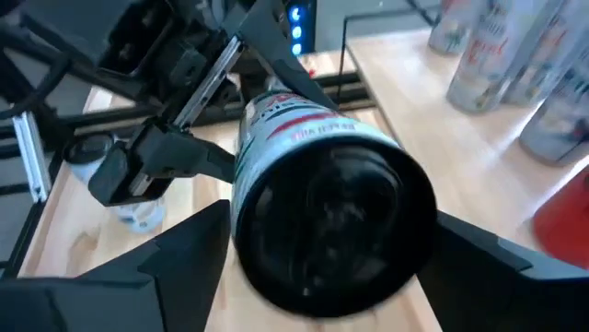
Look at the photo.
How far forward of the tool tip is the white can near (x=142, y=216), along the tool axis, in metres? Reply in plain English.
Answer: Ignoring sideways offset, the white can near (x=142, y=216) is ahead of the fingertips along the tool axis by 0.254 metres.
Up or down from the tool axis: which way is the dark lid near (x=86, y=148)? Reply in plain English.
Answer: In the gripper's frame, pointing straight at the dark lid near (x=86, y=148) requires the gripper to move down.
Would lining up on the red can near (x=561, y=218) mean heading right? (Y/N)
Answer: Y
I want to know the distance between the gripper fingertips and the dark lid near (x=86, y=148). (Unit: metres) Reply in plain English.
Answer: The dark lid near (x=86, y=148) is located 0.335 metres from the end effector's fingertips.
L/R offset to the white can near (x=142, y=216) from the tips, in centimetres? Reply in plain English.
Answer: The sideways correction needed to align the end effector with the white can near (x=142, y=216) is 21.4 centimetres to the left.
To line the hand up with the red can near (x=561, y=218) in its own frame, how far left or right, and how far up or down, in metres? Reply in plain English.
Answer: The sideways and vertical offset from the gripper's axis to the red can near (x=561, y=218) is 0.197 metres to the right and 0.064 metres down.
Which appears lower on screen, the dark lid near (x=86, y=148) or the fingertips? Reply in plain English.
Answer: The fingertips are lower in the camera image.
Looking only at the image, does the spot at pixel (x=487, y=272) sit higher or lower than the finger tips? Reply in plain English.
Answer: The spot at pixel (x=487, y=272) is lower in the image.
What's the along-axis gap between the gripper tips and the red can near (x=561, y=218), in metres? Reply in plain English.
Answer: Counting only the direction the gripper points, the red can near (x=561, y=218) is ahead of the jaw tips by 0.103 metres.
